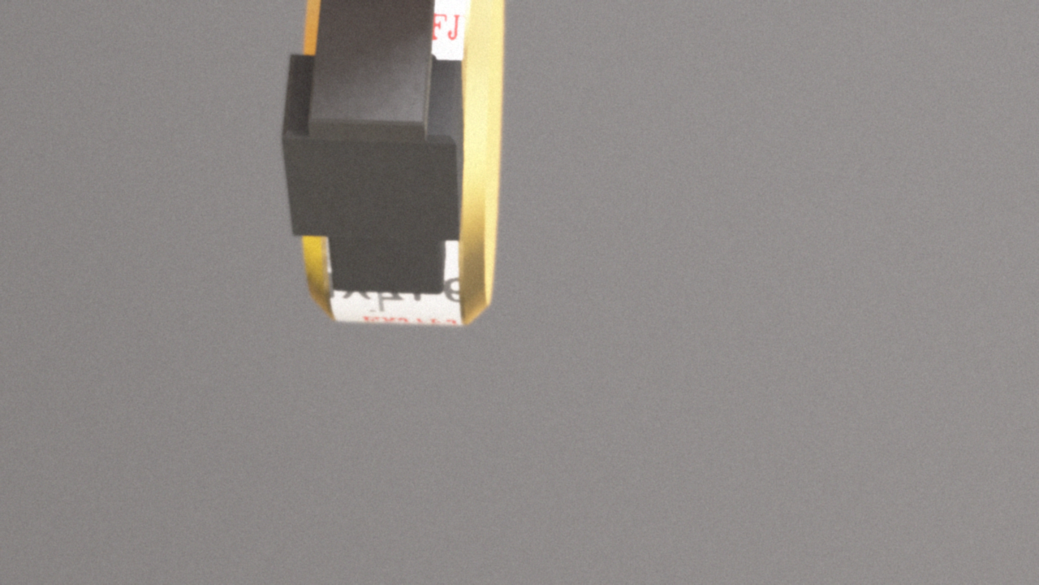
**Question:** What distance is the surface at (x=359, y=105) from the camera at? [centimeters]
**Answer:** 48.9 cm

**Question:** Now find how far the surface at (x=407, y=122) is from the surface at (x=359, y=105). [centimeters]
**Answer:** 0.9 cm

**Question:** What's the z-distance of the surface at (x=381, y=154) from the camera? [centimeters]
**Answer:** 49.6 cm

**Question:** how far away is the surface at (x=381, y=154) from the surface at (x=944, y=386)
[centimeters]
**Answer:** 40.8 cm

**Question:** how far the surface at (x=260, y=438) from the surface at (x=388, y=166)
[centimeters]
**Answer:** 37.2 cm

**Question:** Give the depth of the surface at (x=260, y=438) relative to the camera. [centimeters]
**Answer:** 86.2 cm

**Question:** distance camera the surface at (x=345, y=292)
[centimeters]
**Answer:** 57.1 cm

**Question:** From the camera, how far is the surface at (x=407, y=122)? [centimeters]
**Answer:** 48.7 cm

